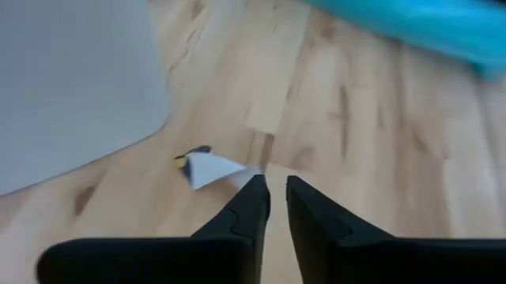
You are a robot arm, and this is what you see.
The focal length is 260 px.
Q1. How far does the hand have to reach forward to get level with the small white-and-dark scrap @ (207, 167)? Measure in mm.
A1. ~108 mm.

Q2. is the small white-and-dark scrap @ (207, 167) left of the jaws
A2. Yep.

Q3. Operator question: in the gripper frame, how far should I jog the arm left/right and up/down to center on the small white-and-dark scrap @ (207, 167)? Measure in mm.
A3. Left 52 mm; down 40 mm.

